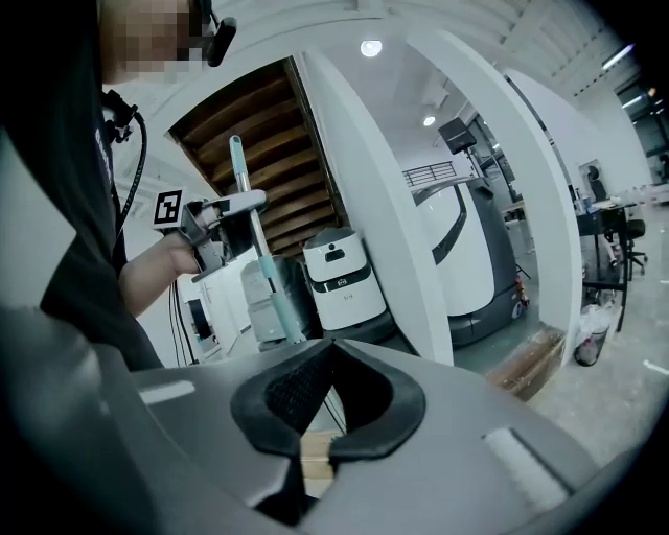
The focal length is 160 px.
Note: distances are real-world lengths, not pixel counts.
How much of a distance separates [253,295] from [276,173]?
1.307 metres

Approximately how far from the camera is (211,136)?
1.075 m

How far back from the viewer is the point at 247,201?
22.1 cm

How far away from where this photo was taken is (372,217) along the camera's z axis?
0.975 m

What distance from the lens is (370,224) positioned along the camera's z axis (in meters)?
1.103

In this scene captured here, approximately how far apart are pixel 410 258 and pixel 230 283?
3301 millimetres

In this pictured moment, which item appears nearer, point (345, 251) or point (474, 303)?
point (474, 303)

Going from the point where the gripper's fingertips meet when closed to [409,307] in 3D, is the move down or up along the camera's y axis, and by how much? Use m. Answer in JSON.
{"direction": "down", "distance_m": 0.200}

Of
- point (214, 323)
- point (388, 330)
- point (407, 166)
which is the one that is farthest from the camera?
point (407, 166)

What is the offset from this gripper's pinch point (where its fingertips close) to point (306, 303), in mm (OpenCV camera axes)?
(-305, 402, 1541)

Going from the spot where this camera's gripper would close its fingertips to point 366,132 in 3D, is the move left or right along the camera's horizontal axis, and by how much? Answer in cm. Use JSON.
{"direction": "right", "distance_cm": 14.4}

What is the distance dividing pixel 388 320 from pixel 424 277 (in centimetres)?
80.7

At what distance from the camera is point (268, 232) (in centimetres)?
223.9

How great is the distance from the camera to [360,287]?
126.3 centimetres

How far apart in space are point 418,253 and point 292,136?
157.4 centimetres

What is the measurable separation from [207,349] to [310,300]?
2255 millimetres

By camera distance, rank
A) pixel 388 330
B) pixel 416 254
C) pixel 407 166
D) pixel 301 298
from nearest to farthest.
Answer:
pixel 416 254, pixel 388 330, pixel 301 298, pixel 407 166

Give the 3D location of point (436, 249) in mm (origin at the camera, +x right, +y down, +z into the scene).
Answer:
(598, -71, 849)

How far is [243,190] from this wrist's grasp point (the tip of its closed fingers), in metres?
0.264

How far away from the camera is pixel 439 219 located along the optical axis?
0.816m

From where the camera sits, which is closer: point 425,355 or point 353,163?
point 425,355

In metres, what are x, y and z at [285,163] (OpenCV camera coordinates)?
(-0.539, -1.054, 1.509)

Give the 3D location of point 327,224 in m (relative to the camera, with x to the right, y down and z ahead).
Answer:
(-0.125, -0.568, 2.382)

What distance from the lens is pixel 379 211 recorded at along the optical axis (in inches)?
30.77

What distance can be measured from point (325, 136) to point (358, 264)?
1.520 m

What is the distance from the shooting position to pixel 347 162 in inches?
41.57
